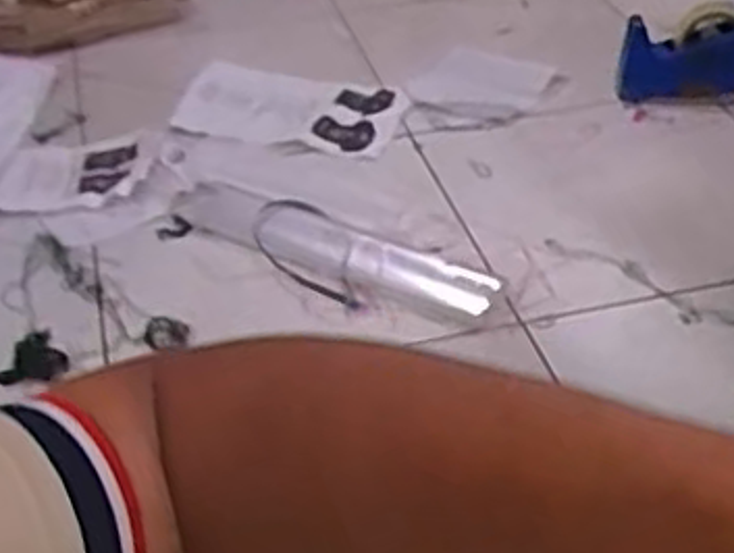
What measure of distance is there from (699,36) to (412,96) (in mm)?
370

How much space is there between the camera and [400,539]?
0.283 metres

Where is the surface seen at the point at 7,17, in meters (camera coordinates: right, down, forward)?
(-0.505, -0.363, 1.657)

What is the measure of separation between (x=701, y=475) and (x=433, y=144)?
4.159ft

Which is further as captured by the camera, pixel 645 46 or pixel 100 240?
pixel 645 46

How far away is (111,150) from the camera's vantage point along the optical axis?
1468 mm

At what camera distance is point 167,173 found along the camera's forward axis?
137.3 centimetres

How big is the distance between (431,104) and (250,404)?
1.225m

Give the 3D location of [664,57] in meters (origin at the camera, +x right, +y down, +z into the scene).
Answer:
(0.379, -0.280, 1.506)

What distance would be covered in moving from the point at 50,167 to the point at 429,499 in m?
1.242

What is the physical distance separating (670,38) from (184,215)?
0.656 meters

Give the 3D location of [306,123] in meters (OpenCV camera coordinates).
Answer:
(-0.077, -0.195, 1.505)

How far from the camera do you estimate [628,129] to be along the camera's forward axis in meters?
1.472

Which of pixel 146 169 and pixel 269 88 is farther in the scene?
pixel 269 88

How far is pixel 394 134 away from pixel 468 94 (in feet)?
0.372

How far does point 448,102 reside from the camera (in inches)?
59.51

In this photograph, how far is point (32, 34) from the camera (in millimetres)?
1666

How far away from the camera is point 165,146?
1.433 metres

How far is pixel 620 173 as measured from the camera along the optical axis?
52.89 inches

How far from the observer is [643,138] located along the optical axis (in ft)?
4.675
